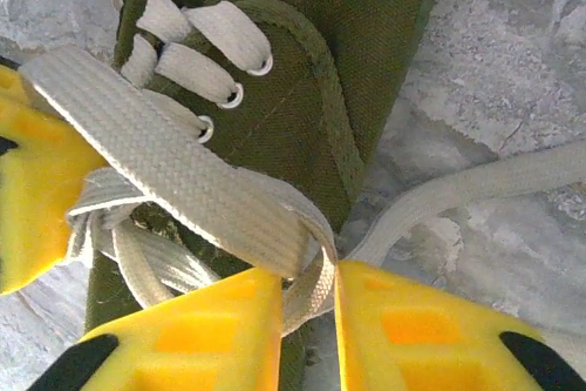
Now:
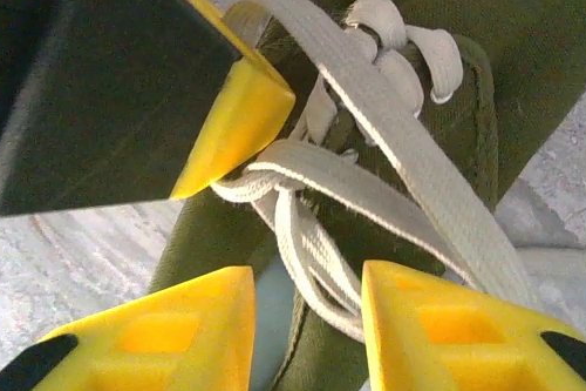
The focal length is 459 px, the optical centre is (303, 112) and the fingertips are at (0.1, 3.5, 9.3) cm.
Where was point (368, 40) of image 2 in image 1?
[142, 46]
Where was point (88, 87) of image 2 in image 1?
out of view
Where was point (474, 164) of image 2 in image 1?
[323, 123]
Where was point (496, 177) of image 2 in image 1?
[348, 128]
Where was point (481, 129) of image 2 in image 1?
[322, 84]
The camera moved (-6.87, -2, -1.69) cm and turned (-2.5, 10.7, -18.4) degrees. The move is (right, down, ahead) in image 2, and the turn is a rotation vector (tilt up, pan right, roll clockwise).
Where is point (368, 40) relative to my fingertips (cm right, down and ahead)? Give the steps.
Match in image 1: (142, 46)
Lens distortion: small
Corrected for the turn = (142, 46) rotated by (2.5, -10.7, 18.4) degrees = (74, -47)
Parallax in x = 74 - 368 = -294 px
Pixels from centre = 74 - 303 = -229 px
Depth = (focal length * move right - pixels from centre * move ahead) / parallax = (459 * (-6.87) - (-229) * (-1.69)) / (-294) = (-3153.33 - 387.01) / (-294) = -3540.34 / (-294) = 12.0 cm
Right of the camera = (x - centre x) * depth / focal length = (368 - 303) * 12.0 / 459 = 1.7 cm
Down from the camera = (y - centre y) * depth / focal length = (40 - 112) * 12.0 / 459 = -1.9 cm
Offset = (right, down, depth) - fingertips = (1.7, -1.9, 12.0) - (0.1, 3.5, 9.3) = (1.6, -5.4, 2.7) cm
If I closed now, would that point be between the fingertips? no
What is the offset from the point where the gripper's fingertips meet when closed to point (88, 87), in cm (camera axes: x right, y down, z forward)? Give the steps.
Match in image 1: out of view, so can't triangulate
Estimated depth ~ 8.0 cm
Right of the camera = (x - centre x) * depth / focal length = (88 - 303) * 8.0 / 459 = -3.7 cm
Down from the camera = (y - centre y) * depth / focal length = (87 - 112) * 8.0 / 459 = -0.4 cm
Offset = (right, down, depth) - fingertips = (-3.7, -0.4, 8.0) - (0.1, 3.5, 9.3) = (-3.8, -3.9, -1.3) cm
If I closed now, would that point be between the fingertips? no
